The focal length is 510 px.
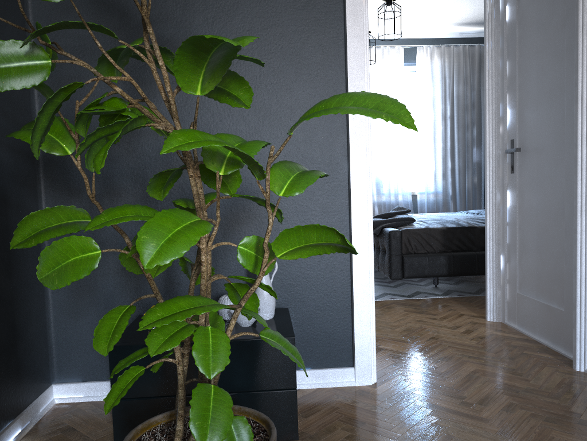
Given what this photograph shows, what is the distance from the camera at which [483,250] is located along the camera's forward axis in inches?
168

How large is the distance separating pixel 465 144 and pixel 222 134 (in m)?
6.22

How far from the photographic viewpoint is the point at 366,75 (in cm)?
225

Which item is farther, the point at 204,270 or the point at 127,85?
the point at 127,85

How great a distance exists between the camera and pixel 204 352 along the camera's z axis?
3.61ft

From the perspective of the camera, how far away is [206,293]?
119 centimetres

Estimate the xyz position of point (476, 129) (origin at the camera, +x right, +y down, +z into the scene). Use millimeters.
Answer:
(2481, -1345, 6907)

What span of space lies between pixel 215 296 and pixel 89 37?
125 cm

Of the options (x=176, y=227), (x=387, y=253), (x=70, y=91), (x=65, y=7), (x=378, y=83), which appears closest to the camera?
(x=176, y=227)

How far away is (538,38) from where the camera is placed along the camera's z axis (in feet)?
9.24

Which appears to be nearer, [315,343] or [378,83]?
[315,343]

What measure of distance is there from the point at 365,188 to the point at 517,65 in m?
1.51

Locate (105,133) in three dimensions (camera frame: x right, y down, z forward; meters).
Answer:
(-0.42, -0.21, 1.14)

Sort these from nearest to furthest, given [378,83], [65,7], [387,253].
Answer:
[65,7] < [387,253] < [378,83]

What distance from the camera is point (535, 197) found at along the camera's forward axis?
2909 millimetres

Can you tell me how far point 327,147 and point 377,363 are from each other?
1.15m

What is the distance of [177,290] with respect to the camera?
229cm

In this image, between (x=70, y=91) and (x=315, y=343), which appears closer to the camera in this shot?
(x=70, y=91)

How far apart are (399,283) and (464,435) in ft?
9.67

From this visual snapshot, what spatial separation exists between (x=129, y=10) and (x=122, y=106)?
1192 mm

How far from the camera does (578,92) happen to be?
7.66 ft

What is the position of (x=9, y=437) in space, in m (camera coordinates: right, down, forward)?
(-1.04, 0.76, 1.87)

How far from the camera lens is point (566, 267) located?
2627 millimetres
